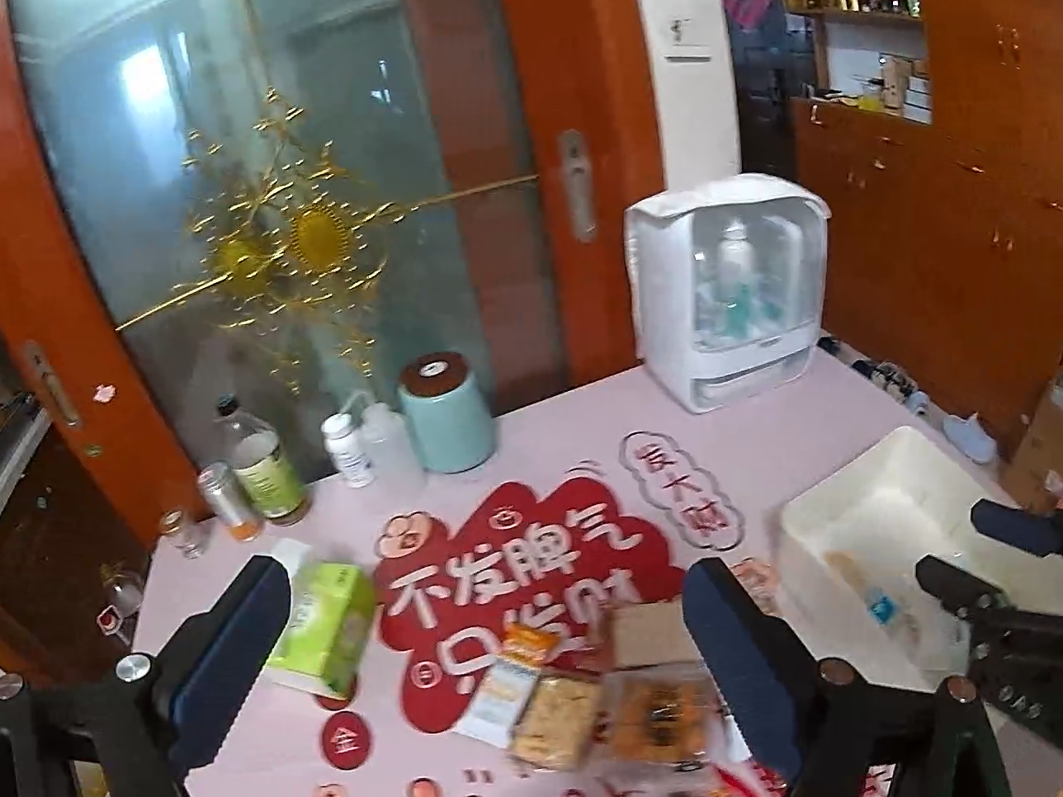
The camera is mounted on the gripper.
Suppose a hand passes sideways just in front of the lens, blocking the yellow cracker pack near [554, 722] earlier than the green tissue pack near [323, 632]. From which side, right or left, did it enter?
Right
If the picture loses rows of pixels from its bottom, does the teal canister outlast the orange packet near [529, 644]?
Yes
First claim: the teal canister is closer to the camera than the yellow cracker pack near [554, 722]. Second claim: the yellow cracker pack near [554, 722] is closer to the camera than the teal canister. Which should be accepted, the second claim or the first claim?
The second claim
